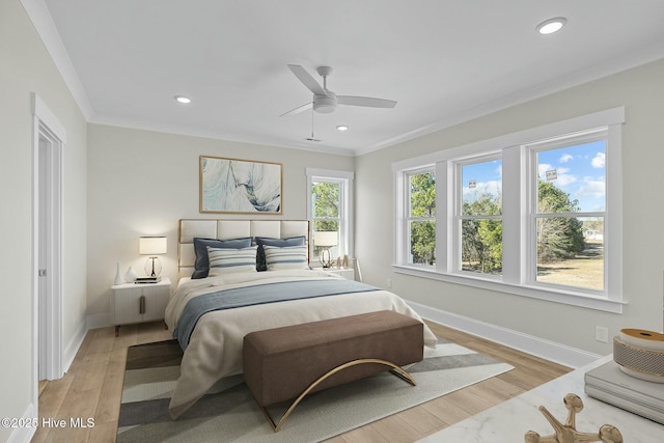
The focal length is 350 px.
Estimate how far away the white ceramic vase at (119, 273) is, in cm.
408.6
